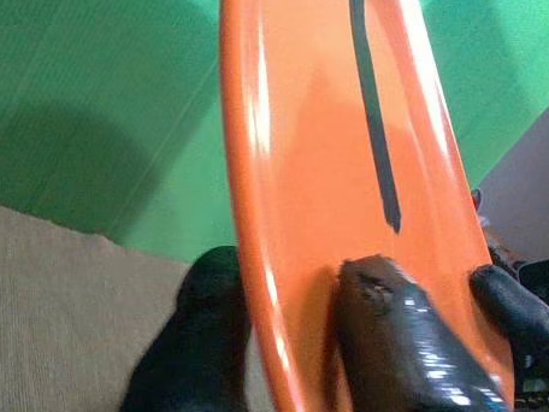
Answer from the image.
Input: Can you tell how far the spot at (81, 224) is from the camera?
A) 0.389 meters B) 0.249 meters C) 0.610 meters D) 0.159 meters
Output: A
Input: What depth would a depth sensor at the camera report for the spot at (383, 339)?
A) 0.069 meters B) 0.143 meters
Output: A
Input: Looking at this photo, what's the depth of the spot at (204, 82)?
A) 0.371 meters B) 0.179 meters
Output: A
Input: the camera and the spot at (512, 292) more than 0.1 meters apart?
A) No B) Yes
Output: B
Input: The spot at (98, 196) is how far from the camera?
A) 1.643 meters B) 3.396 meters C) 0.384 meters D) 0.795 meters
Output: C
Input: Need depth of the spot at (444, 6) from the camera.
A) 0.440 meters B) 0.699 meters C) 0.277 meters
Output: A
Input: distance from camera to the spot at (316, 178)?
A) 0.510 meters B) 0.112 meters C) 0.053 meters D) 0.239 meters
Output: B
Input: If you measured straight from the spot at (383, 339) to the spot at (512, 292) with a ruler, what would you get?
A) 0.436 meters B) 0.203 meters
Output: B
